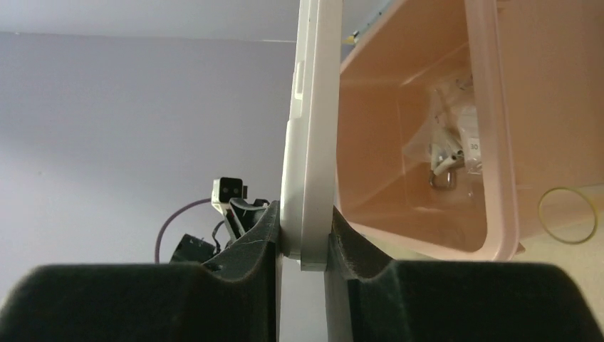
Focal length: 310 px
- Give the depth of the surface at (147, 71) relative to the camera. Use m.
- 0.676m
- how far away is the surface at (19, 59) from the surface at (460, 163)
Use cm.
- 84.0cm
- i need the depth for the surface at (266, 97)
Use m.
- 0.734m
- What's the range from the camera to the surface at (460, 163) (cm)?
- 38.0cm
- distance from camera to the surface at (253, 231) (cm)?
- 10.5cm
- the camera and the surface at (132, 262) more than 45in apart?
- no
